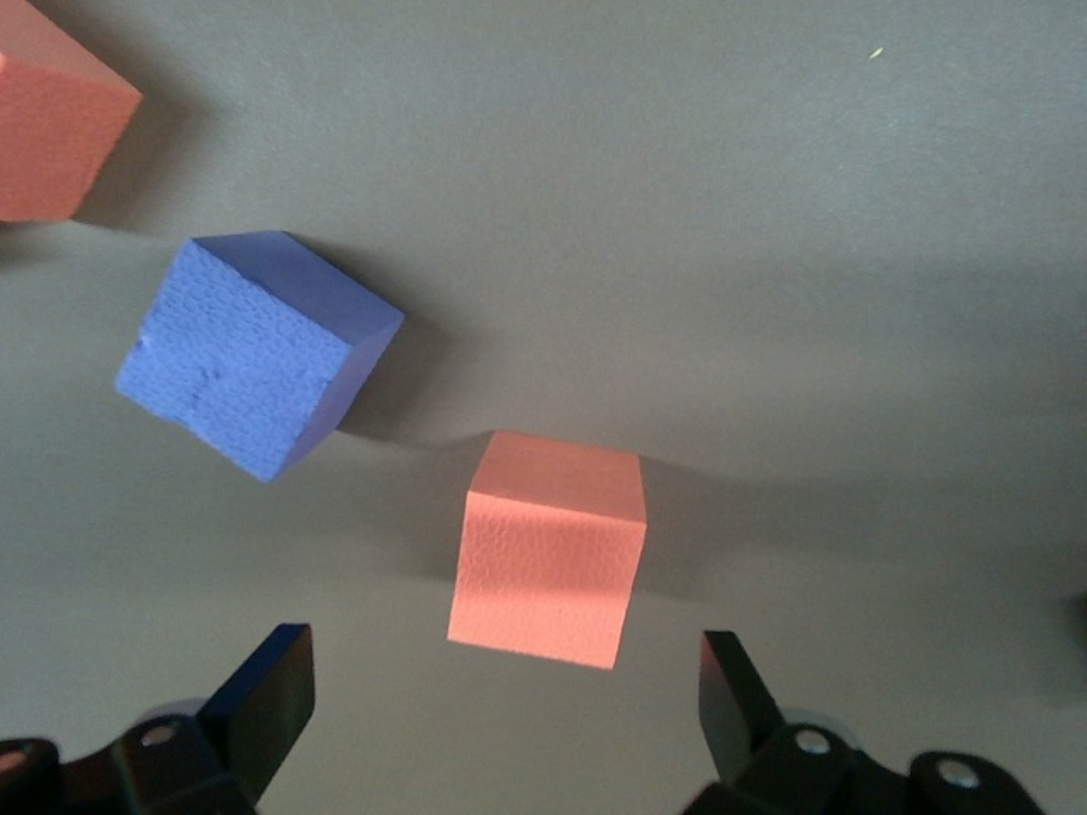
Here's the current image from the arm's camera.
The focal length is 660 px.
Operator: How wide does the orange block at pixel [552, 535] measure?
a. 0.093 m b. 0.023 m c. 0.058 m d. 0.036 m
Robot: c. 0.058 m
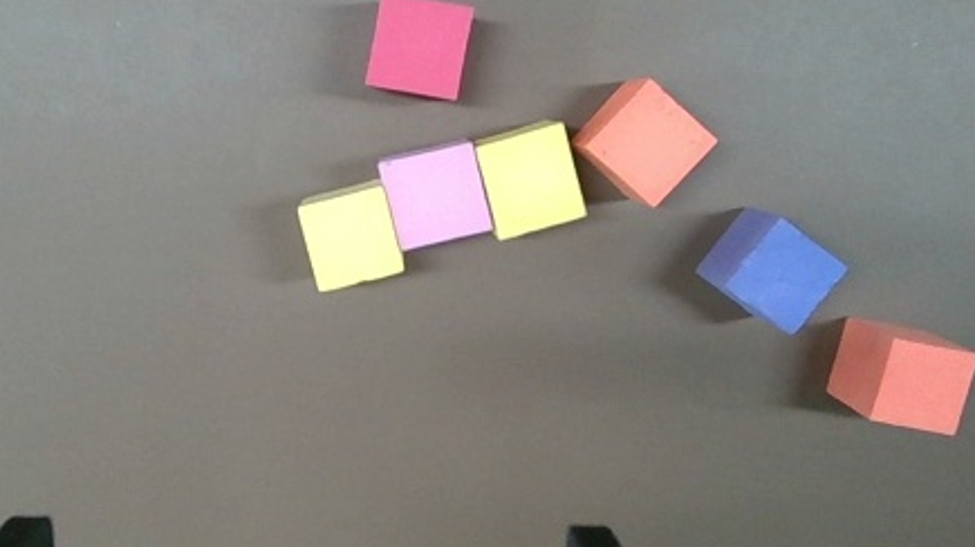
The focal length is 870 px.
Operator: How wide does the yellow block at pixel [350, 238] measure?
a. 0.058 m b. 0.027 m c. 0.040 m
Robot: a. 0.058 m
